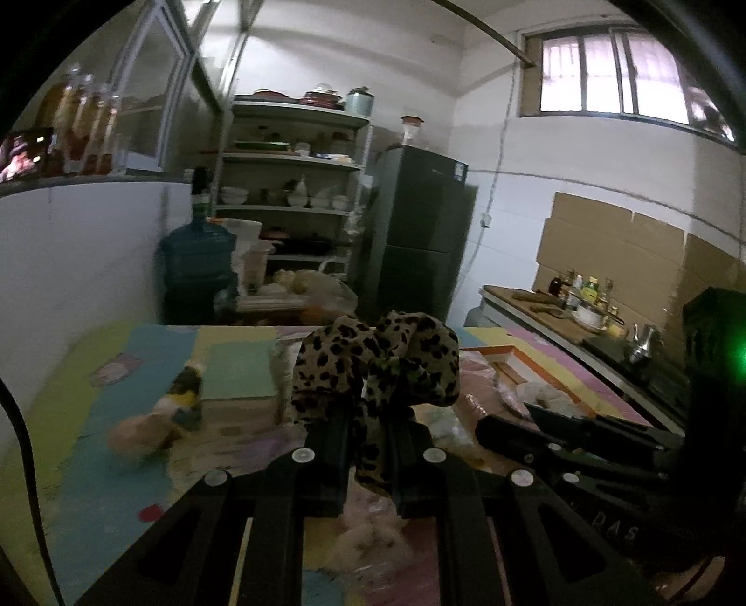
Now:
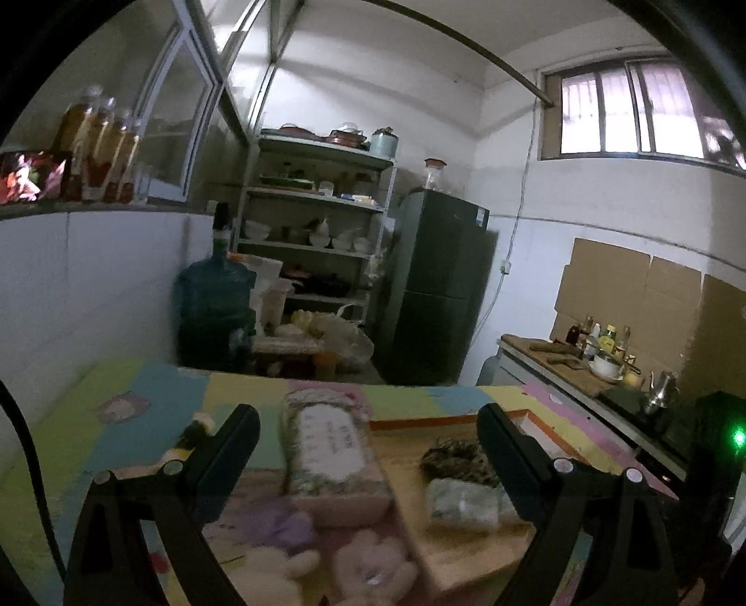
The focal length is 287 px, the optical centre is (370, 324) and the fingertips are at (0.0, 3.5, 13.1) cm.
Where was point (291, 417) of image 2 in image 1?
[280, 353]
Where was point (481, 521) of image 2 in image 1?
[476, 446]
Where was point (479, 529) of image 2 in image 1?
[475, 455]
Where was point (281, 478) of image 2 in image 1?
[275, 408]
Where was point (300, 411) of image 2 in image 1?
[289, 346]
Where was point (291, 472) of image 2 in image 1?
[283, 401]
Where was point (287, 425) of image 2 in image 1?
[277, 360]
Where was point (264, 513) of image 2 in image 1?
[260, 443]
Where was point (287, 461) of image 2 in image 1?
[279, 391]
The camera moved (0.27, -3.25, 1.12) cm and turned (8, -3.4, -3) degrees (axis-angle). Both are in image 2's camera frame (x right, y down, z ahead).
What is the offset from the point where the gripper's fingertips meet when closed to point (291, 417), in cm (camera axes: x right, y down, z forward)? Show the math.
Same point in image 1: (280, 353)
Lens distortion: too large to triangulate
Depth by eye ≈ 28.9 cm
Right of the camera ≈ -8.6 cm
Down from the camera ≈ 10.0 cm
Offset = (right, down, depth) - fingertips = (-8.6, 10.0, 28.9) - (0.0, 3.5, 13.1) = (-8.6, 6.5, 15.8) cm
Between the fingers? no
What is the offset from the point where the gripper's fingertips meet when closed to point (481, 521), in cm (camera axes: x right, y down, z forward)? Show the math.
Same point in image 1: (476, 446)
Lens distortion: too large to triangulate
Depth by eye ≈ 21.5 cm
Right of the camera ≈ 10.8 cm
Down from the camera ≈ 19.2 cm
Offset = (right, down, depth) - fingertips = (10.8, 19.2, 21.5) - (0.0, 3.5, 13.1) = (10.8, 15.7, 8.4) cm
Between the fingers? no
